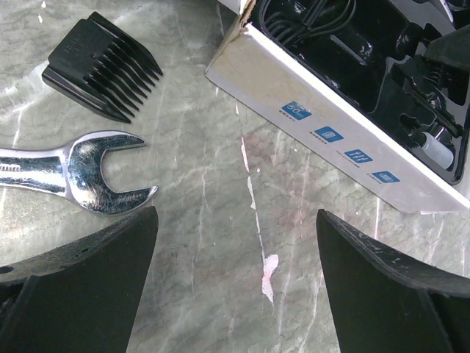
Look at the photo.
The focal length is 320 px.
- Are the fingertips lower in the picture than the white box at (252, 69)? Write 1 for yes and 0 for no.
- 1
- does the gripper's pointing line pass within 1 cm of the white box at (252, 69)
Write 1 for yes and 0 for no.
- 0
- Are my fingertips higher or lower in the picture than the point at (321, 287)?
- higher
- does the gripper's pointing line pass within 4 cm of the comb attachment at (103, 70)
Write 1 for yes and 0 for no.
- 0
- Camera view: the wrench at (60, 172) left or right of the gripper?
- left
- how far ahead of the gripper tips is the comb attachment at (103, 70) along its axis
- 3.0 in
